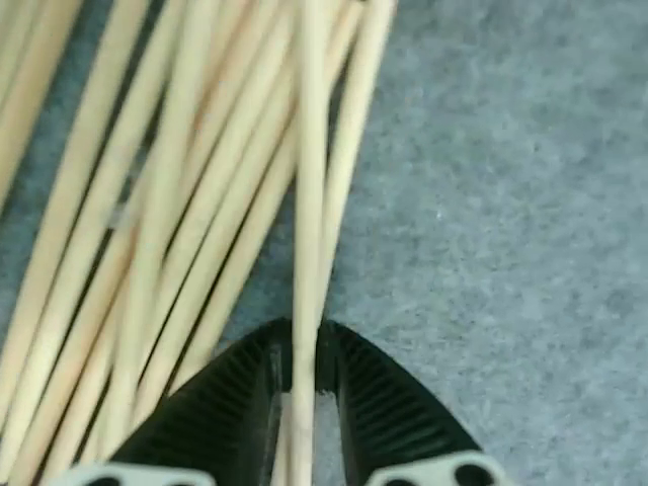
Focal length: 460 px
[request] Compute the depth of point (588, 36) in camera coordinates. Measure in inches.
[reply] 4.2 in
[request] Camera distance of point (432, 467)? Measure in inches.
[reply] 3.0 in
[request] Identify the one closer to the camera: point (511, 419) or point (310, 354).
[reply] point (310, 354)
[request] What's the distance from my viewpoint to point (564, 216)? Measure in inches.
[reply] 4.7 in
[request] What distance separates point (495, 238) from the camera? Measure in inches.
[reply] 4.8 in
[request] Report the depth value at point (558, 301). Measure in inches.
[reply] 5.1 in
